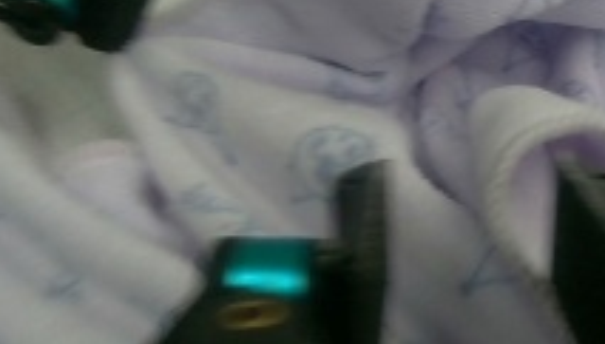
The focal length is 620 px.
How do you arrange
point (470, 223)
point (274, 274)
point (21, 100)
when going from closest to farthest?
1. point (274, 274)
2. point (470, 223)
3. point (21, 100)

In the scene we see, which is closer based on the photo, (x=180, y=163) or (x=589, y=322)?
(x=589, y=322)

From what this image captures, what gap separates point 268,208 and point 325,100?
3.5cm

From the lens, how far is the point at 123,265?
181 millimetres

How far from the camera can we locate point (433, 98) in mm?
189

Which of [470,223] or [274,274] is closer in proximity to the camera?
[274,274]

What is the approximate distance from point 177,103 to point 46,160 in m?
0.053

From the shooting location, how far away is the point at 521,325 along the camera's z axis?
4.95 inches

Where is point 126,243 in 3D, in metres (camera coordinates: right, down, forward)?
(-0.048, 0.020, 0.184)

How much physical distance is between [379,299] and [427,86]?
0.403 feet

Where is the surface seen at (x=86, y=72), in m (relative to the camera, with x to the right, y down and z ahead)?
(-0.075, -0.035, 0.236)

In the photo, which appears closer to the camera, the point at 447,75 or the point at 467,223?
the point at 467,223

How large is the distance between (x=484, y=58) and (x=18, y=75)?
0.163 m

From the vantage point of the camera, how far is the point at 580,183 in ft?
0.297

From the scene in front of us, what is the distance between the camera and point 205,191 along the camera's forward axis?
0.174 m

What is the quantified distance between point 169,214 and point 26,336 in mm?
47

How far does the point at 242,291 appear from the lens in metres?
0.079

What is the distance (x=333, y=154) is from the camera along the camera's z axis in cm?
16.3

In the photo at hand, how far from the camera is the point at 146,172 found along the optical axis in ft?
0.630

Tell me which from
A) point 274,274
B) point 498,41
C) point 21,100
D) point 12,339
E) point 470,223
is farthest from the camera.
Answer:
point 21,100

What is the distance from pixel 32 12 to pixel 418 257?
124 millimetres

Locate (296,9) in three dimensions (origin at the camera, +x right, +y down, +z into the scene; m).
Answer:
(-0.001, -0.045, 0.175)

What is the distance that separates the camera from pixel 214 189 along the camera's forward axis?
174mm
